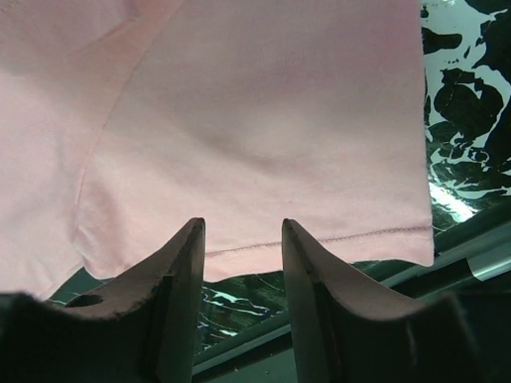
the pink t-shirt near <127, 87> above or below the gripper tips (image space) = Above.
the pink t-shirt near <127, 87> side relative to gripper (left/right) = Left.
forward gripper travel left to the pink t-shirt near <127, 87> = 3.8 cm.
